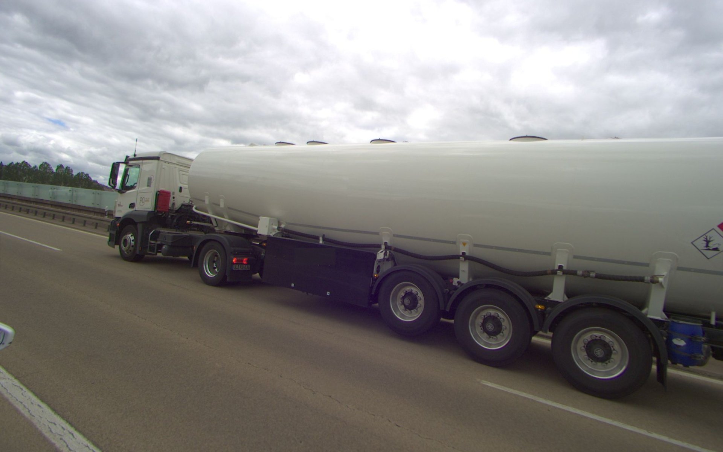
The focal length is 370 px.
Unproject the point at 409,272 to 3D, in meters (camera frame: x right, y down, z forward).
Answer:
(0.80, 0.59, 6.32)

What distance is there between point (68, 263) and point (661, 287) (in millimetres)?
11580

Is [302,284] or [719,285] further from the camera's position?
[302,284]

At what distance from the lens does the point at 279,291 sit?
892 centimetres

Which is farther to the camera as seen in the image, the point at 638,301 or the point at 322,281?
the point at 322,281

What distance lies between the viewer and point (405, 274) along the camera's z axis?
630 centimetres

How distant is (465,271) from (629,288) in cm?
215

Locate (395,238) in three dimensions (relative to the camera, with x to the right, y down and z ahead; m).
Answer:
(0.55, 0.03, 6.25)

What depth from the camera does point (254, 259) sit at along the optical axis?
7.87 metres

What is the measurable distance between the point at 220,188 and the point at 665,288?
8.45 metres

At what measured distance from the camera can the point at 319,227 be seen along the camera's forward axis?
23.7 ft

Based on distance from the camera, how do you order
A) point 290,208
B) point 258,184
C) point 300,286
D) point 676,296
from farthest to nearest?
point 258,184
point 290,208
point 300,286
point 676,296

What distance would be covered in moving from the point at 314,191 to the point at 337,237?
95 cm

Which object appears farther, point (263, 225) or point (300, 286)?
point (263, 225)

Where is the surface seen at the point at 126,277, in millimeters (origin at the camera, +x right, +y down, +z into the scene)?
(-5153, 864, 8099)

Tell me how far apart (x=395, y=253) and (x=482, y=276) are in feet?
4.82

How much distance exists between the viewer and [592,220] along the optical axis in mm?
4777

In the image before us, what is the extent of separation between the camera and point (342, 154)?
23.5ft

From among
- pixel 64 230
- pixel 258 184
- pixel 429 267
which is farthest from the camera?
pixel 64 230

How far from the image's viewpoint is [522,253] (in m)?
5.26

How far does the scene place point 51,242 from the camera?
13094mm

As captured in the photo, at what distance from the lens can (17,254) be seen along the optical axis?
30.2 feet

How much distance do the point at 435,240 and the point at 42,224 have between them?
2253 centimetres
